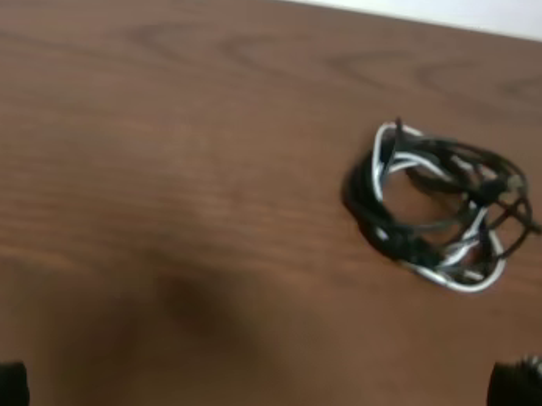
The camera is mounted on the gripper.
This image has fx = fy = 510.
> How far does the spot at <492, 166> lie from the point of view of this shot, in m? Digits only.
0.414
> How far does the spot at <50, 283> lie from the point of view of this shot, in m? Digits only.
0.316
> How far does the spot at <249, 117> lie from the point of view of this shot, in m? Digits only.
0.443
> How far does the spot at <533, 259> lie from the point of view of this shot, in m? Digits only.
0.417
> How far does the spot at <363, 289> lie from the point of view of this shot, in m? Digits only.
0.364
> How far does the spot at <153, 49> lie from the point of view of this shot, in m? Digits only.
0.470
